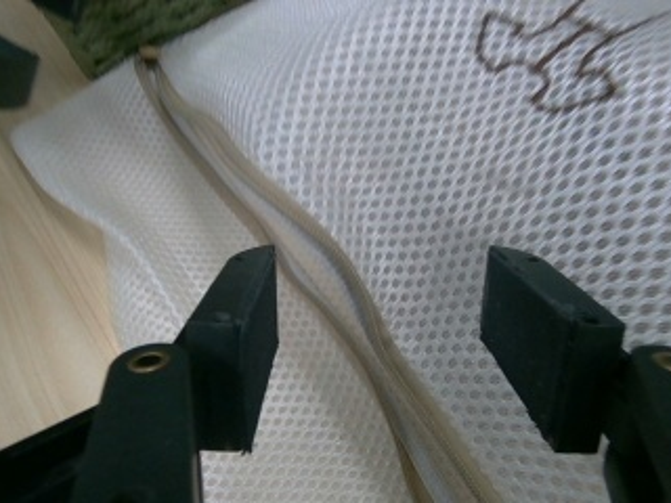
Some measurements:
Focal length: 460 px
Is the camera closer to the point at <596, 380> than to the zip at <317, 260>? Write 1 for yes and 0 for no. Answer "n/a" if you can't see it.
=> 1
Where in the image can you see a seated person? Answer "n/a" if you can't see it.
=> n/a
